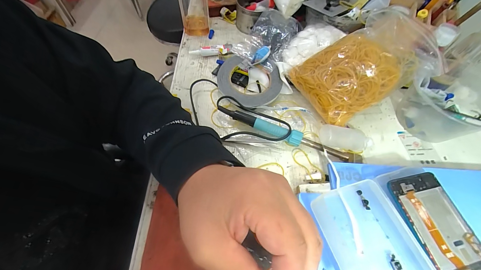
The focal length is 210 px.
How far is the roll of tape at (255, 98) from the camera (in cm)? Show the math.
Endpoints: (216, 81), (282, 82)
Real span ≈ 12.9 cm
Apparent span = sqrt((282 - 216)^2 + (82 - 81)^2) = 66 px
Distance = focal length * real span / apparent span = 210 * 12.9 / 66 = 41.0 cm
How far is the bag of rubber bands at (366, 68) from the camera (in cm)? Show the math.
Endpoints: (304, 96), (430, 28)
Real span ≈ 24.4 cm
Apparent span = sqrt((430 - 304)^2 + (96 - 28)^2) = 143 px
Distance = focal length * real span / apparent span = 210 * 24.4 / 143 = 35.8 cm
